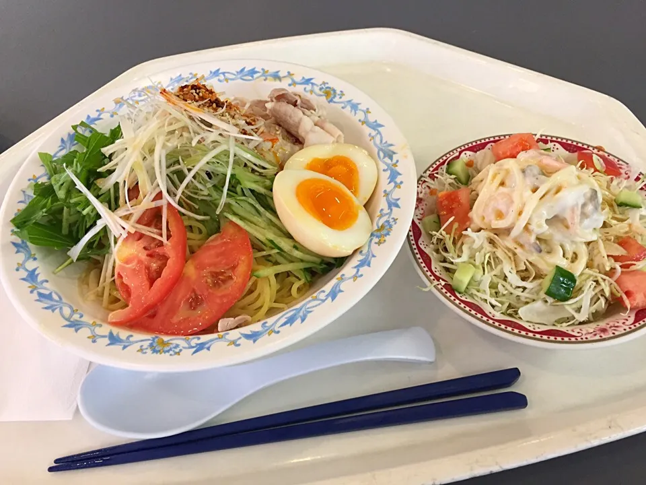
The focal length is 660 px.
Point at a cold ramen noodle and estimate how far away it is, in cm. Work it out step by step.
Pixel: (202, 207)
Opposite edges: (17, 234), (375, 183)
Span in the image = sqrt((375 - 17)^2 + (234 - 183)^2) = 362 px
True span ≈ 18.5 cm
Distance = focal length * true span / span in the image = 660 * 18.5 / 362 = 33.7 cm
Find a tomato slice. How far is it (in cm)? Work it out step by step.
Pixel: (204, 286)
Opposite edges: (159, 333), (247, 235)
Span in the image = sqrt((247 - 159)^2 + (333 - 235)^2) = 132 px
True span ≈ 6.4 cm
Distance = focal length * true span / span in the image = 660 * 6.4 / 132 = 32.0 cm
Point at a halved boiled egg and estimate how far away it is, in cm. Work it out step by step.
Pixel: (320, 213)
Opposite edges: (275, 178), (363, 244)
Span in the image = sqrt((363 - 275)^2 + (244 - 178)^2) = 110 px
True span ≈ 5.4 cm
Distance = focal length * true span / span in the image = 660 * 5.4 / 110 = 32.4 cm
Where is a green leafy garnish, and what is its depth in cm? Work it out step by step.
Pixel: (65, 199)
Opposite edges: (48, 246), (96, 129)
Span in the image = sqrt((96 - 48)^2 + (246 - 129)^2) = 126 px
True span ≈ 6.6 cm
Distance = focal length * true span / span in the image = 660 * 6.6 / 126 = 34.6 cm
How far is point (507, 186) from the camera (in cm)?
34.4
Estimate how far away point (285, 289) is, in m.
0.34
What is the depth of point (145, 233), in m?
0.33
